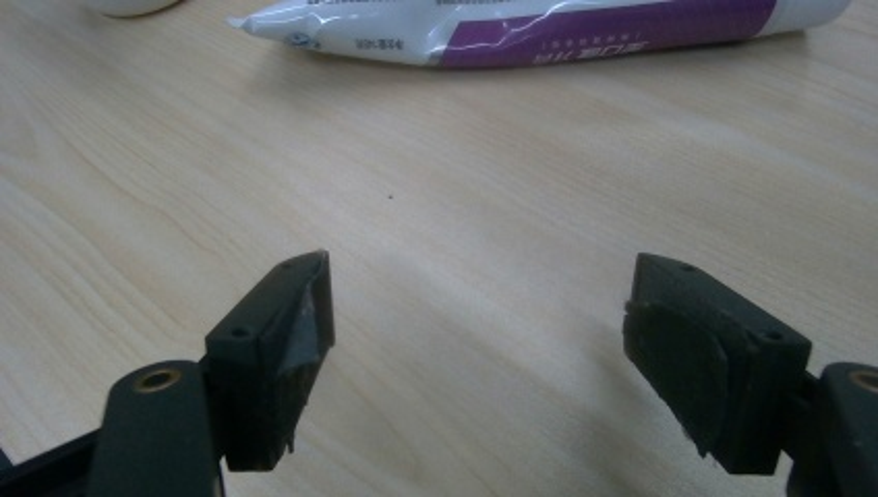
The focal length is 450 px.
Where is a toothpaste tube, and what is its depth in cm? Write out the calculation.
Pixel: (450, 34)
Opposite edges: (251, 33), (769, 33)
Size in the image = 769 - 251 = 518 px
Real size ≈ 17.5 cm
Distance = focal length * real size / size in the image = 450 * 17.5 / 518 = 15.2 cm
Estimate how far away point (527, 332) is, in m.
0.12
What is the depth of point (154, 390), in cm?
6.1
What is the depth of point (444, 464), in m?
0.11
